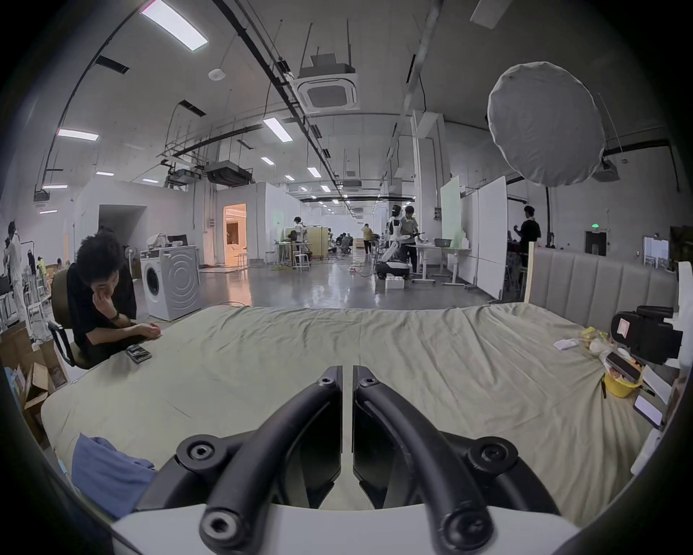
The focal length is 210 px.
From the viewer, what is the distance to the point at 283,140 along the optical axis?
4.163m

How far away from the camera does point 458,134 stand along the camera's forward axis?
17.347ft

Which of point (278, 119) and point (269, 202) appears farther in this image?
point (269, 202)

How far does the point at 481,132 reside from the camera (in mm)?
5092

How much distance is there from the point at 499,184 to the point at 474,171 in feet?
16.769

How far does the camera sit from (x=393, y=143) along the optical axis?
5931 millimetres

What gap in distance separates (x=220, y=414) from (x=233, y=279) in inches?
198.16

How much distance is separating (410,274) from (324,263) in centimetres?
305.0

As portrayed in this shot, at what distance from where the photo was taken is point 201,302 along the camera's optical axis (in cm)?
225.5

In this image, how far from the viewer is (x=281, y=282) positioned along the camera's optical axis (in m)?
4.269

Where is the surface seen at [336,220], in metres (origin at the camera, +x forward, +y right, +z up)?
(7.243, -0.356, 2.106)

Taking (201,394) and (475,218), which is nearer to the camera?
(201,394)

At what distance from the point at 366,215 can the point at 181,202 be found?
22.412 feet

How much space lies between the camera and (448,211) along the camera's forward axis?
12.746 feet

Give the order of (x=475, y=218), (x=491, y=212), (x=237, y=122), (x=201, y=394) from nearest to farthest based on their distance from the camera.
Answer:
(x=201, y=394) < (x=491, y=212) < (x=475, y=218) < (x=237, y=122)

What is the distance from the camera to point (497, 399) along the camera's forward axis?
0.346 meters

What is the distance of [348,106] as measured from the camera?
109.34 inches

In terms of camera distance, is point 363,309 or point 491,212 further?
point 491,212

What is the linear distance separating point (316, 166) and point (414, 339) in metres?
7.863

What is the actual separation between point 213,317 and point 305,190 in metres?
7.632

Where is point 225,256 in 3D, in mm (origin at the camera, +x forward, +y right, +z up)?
(6558, -4349, 794)

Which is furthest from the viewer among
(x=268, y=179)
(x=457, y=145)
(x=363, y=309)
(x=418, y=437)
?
(x=268, y=179)

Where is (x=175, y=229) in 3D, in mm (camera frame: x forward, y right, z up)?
(5345, -5910, 1682)
